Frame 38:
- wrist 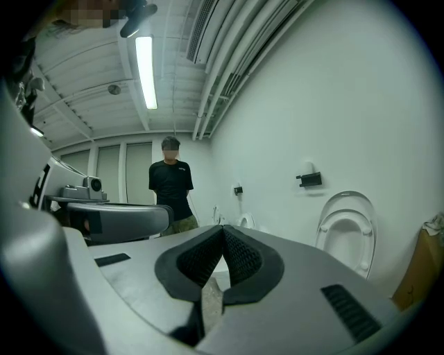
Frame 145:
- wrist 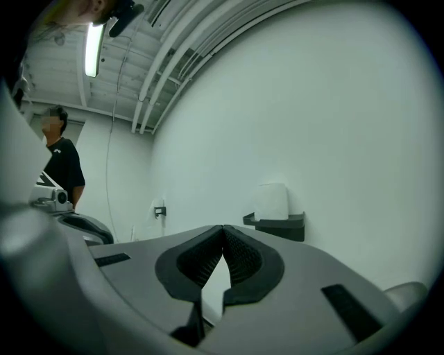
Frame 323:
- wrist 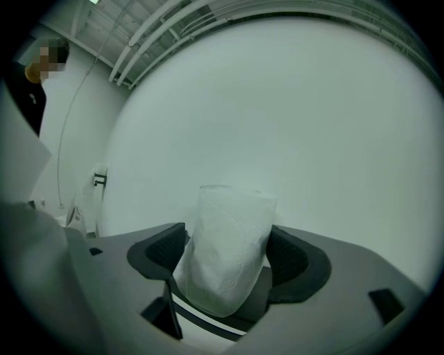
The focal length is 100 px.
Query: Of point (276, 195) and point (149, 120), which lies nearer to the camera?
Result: Point (276, 195)
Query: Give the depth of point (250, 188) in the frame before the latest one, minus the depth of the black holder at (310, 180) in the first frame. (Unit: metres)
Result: -0.29 m
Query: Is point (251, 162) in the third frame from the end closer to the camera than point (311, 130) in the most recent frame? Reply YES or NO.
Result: NO
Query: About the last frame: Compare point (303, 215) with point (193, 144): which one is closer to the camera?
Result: Point (303, 215)
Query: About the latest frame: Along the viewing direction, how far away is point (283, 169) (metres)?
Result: 0.15 m
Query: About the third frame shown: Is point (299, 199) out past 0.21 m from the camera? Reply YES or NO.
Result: NO
